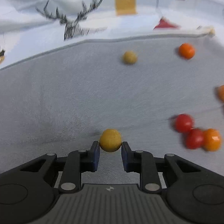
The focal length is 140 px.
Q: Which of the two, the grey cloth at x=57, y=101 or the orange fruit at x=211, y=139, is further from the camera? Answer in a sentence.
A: Of the grey cloth at x=57, y=101 and the orange fruit at x=211, y=139, the camera is farther from the grey cloth.
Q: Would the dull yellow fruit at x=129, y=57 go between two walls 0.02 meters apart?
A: No
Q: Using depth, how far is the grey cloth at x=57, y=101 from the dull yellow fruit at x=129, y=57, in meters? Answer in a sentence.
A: The real-world distance between the grey cloth at x=57, y=101 and the dull yellow fruit at x=129, y=57 is approximately 0.157 meters.
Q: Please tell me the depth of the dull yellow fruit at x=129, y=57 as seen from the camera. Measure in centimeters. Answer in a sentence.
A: Relative to the camera, the dull yellow fruit at x=129, y=57 sits at a depth of 26.3 centimeters.
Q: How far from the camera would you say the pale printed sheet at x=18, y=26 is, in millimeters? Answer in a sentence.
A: The pale printed sheet at x=18, y=26 appears at a camera distance of 295 millimeters.
